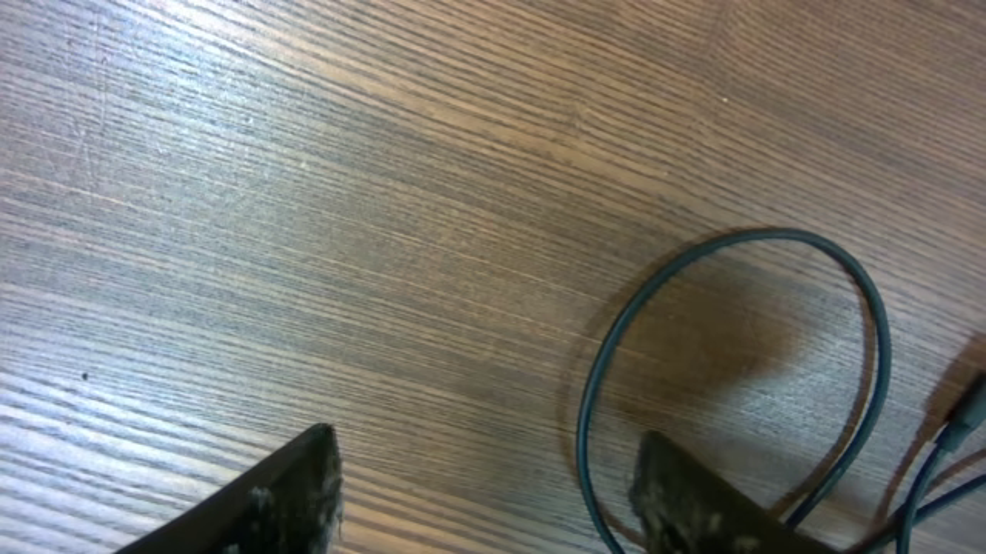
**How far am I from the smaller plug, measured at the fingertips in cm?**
22.9 centimetres

